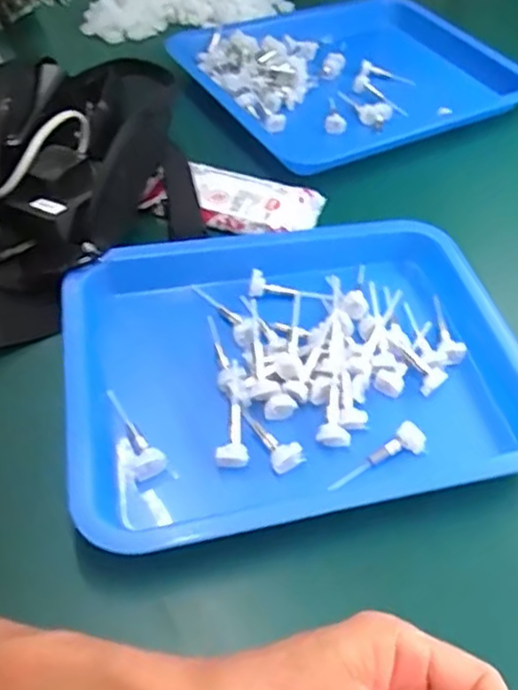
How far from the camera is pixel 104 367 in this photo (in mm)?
444

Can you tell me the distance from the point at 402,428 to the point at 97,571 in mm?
187

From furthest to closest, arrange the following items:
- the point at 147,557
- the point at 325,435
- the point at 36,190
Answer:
the point at 36,190 > the point at 325,435 > the point at 147,557

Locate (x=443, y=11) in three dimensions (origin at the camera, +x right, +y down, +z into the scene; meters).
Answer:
(0.272, -0.491, 0.948)

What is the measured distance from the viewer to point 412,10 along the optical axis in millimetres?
816

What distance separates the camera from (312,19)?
2.620 ft

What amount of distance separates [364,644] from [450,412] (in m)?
0.212

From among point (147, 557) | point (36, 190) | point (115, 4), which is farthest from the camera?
point (115, 4)

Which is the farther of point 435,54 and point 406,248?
point 435,54

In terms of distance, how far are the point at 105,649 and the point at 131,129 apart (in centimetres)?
36.9

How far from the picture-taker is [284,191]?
0.562 meters

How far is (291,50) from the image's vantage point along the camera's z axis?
28.18 inches

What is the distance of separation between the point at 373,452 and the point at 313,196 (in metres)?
0.252

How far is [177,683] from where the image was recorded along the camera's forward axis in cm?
24.8

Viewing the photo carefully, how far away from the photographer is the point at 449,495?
1.235 feet

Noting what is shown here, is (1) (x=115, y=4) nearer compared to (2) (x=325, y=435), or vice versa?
(2) (x=325, y=435)

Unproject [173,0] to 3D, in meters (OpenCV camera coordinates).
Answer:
(-0.098, -0.397, 0.772)

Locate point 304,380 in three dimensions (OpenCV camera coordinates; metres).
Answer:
(0.030, 0.022, 0.431)

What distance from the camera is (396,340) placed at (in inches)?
17.90

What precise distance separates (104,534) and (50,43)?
605 millimetres

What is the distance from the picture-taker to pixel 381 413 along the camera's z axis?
0.425 m

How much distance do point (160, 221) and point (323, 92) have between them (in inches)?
9.99

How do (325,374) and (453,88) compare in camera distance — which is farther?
(453,88)
